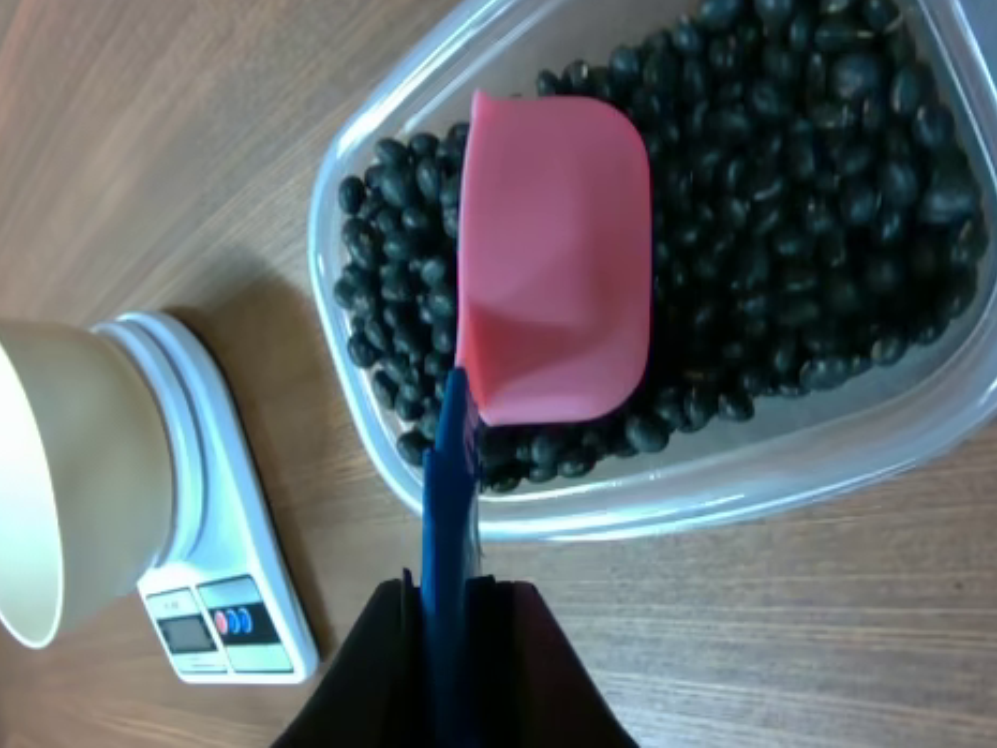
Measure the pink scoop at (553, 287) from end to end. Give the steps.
Physical size ≈ 6.4 cm
Opposite edges: (551, 420), (558, 96)
Size in pixels = √((558 - 551)² + (420 - 96)²) = 324 px
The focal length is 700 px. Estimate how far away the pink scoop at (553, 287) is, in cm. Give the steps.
Distance = focal length · physical size / size in pixels = 700 · 6.4 / 324 = 13.8 cm
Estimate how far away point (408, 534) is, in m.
0.30
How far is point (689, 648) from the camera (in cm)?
22.2
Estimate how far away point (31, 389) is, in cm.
29.1
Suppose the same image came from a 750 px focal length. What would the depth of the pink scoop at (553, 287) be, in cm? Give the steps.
Distance = focal length · physical size / size in pixels = 750 · 6.4 / 324 = 14.8 cm
